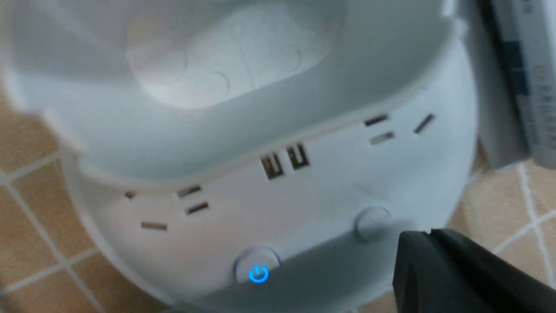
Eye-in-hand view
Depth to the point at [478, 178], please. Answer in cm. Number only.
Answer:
17.1
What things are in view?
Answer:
A pale plastic appliance, a grey-white object, a dark object at the edge, and a tiled surface.
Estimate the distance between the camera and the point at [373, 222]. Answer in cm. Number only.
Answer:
13.5
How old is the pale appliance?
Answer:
I can't tell its age from the photo.
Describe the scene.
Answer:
A pale plastic appliance with a rounded front and a hollow top sits on a brown tiled surface with light grout lines. Its front has dark slots and two round buttons, one marked with a blue power symbol. Part of a grey-white object is at the upper right, and something dark is in the lower right corner.
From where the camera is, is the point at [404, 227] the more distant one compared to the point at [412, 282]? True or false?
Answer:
true
